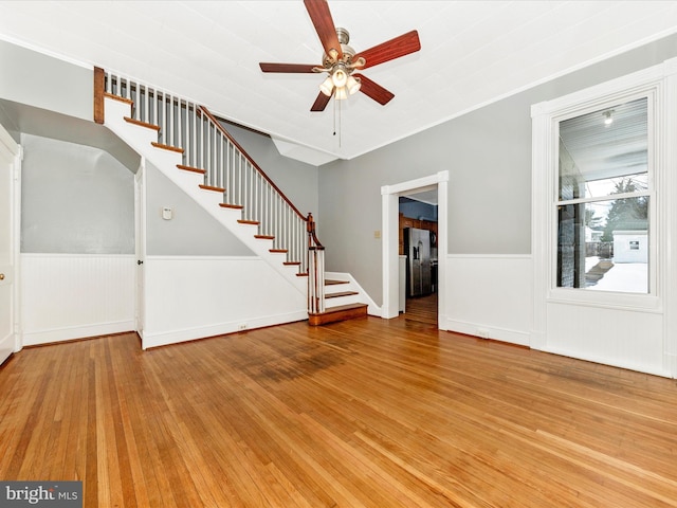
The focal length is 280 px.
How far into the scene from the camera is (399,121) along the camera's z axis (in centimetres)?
403

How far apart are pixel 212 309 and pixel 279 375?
174 centimetres

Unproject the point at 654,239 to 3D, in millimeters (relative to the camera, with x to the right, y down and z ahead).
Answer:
(2878, -130, 2535)

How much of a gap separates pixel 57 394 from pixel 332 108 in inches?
158

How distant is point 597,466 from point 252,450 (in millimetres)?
1792

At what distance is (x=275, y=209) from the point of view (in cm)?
484

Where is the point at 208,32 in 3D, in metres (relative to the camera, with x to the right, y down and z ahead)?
(-1.15, -1.97, 2.47)

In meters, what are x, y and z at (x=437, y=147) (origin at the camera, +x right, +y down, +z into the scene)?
(1.44, -1.55, 4.05)

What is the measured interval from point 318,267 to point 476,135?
2873 mm

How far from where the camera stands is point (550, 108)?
10.0 ft

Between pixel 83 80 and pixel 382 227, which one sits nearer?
pixel 83 80

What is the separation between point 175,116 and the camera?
420 centimetres

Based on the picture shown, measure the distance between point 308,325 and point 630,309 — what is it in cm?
372

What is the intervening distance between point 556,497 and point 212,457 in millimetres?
1656

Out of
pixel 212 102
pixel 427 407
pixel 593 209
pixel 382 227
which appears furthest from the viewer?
pixel 382 227

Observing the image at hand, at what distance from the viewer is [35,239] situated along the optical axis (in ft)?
11.3

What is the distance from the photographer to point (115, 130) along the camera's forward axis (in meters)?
3.13

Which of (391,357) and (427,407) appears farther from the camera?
(391,357)

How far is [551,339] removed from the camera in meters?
3.06

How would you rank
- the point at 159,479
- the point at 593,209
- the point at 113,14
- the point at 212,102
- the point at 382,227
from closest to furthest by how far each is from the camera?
1. the point at 159,479
2. the point at 113,14
3. the point at 593,209
4. the point at 212,102
5. the point at 382,227

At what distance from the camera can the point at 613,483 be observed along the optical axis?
1.30 meters

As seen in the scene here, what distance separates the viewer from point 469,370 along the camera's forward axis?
2.58m

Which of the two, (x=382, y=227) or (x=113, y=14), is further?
(x=382, y=227)
